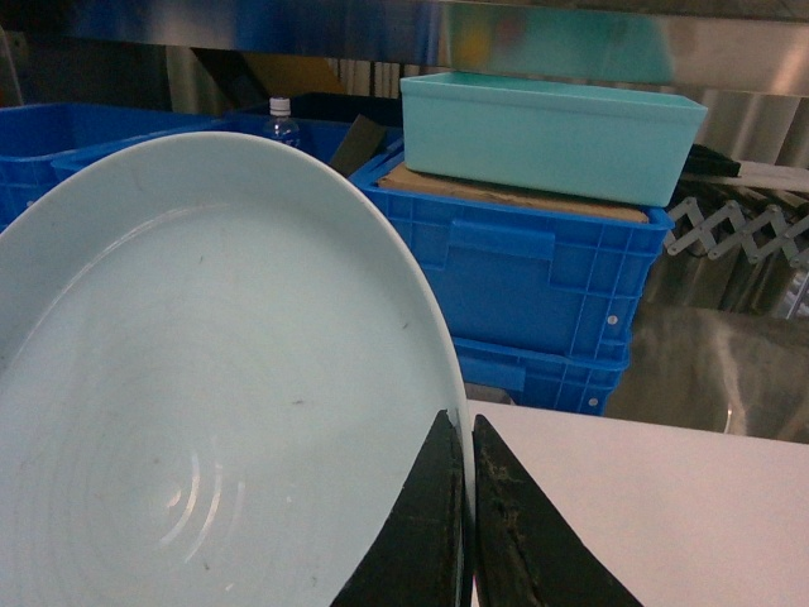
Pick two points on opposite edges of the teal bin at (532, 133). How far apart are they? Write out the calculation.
True size ~ 30.1 cm
Edge pixels: (404, 118), (686, 153)
Size in the image = sqrt((686 - 404)**2 + (153 - 118)**2) = 284 px
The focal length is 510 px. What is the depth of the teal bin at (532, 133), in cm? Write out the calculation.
Distance from the camera = focal length * true size / size in the image = 510 * 30.1 / 284 = 54.1 cm
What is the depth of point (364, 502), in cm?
10.9
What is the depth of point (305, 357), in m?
0.124
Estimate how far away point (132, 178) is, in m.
0.136
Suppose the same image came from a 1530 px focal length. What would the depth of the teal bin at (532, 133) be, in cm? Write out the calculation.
Distance from the camera = focal length * true size / size in the image = 1530 * 30.1 / 284 = 162.2 cm
